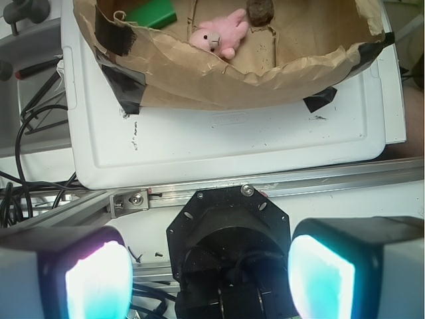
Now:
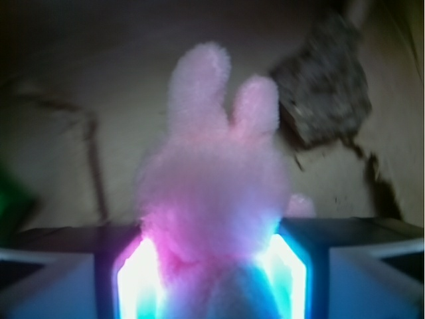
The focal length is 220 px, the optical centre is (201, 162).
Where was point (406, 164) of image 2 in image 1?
[289, 43]
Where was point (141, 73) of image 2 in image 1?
out of view
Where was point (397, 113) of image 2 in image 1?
[293, 26]
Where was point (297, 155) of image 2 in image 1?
[252, 28]
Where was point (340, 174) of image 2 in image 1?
[264, 38]
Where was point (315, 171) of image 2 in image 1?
[256, 35]
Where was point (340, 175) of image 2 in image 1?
[264, 39]
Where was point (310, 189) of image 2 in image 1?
[253, 39]
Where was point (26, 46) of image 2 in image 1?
out of view
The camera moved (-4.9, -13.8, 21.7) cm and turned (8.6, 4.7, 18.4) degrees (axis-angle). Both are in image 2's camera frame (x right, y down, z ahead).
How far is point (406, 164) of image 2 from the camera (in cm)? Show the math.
Match in image 1: (289, 43)
Lens distortion: too large to triangulate
Depth by eye ≈ 9.1 cm
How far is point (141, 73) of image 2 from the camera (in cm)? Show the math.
Match in image 1: out of view, so can't triangulate
Depth by eye ≈ 8.3 cm
